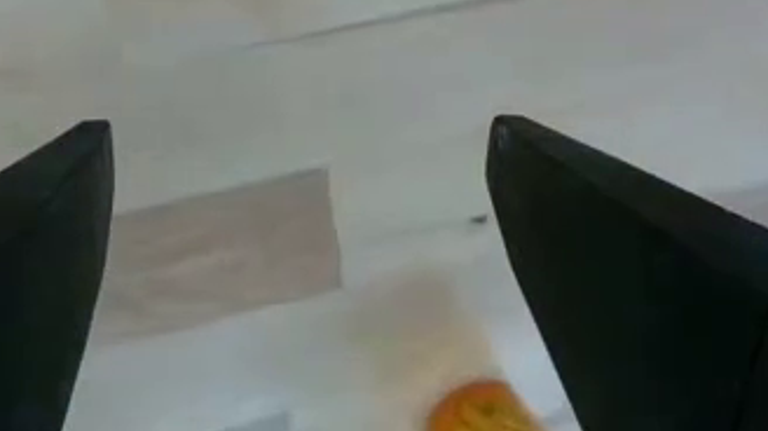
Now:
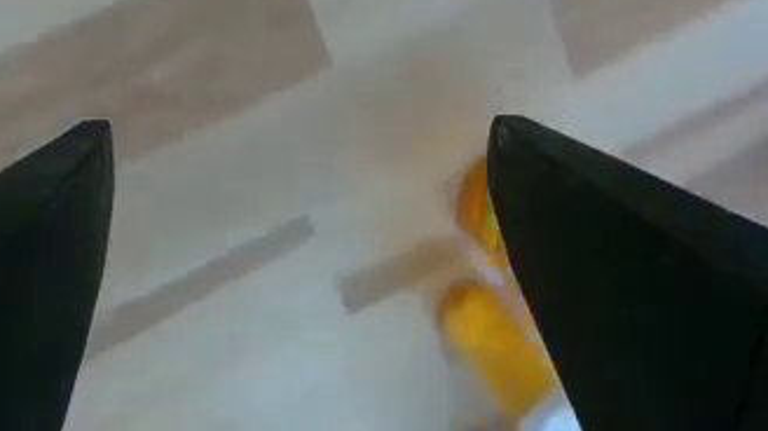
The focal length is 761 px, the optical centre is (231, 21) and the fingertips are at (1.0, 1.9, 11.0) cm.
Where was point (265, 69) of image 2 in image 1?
[281, 281]
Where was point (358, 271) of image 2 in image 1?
out of view
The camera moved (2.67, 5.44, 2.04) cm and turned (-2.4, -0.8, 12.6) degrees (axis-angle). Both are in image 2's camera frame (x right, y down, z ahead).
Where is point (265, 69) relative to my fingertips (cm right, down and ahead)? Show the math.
Match in image 1: (281, 281)
Lens distortion: small
With the camera's turn undone = (281, 281) rotated by (2.4, 0.8, -12.6) degrees = (342, 228)
Disparity in y = 228 - 69 = 159 px
Pixels from centre = 228 - 21 = 207 px
Depth = (focal length * move down - pixels from centre * move ahead) / disparity = (761 * 5.44 - 207 * 2.04) / 159 = (4139.84 - 422.28) / 159 = 3717.56 / 159 = 23.4 cm
Right of the camera = (x - centre x) * depth / focal length = (265 - 231) * 23.4 / 761 = 1.0 cm
Down from the camera = (y - centre y) * depth / focal length = (69 - 21) * 23.4 / 761 = 1.5 cm
From the fingertips = (right, down, depth) - fingertips = (1.0, 1.5, 23.4) - (1.0, 1.9, 11.0) = (0.0, -0.4, 12.4) cm
Is that point where the fingertips would close? no
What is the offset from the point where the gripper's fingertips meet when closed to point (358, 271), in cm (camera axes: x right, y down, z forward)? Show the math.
Match in image 1: out of view, so can't triangulate
Estimated depth: about 25.6 cm
Right of the camera = (x - centre x) * depth / focal length = (358 - 231) * 25.6 / 761 = 4.3 cm
Down from the camera = (y - centre y) * depth / focal length = (271 - 21) * 25.6 / 761 = 8.4 cm
From the fingertips = (right, down, depth) - fingertips = (4.3, 8.4, 25.6) - (1.0, 1.9, 11.0) = (3.3, 6.5, 14.6) cm
Is that point where the fingertips would close? no
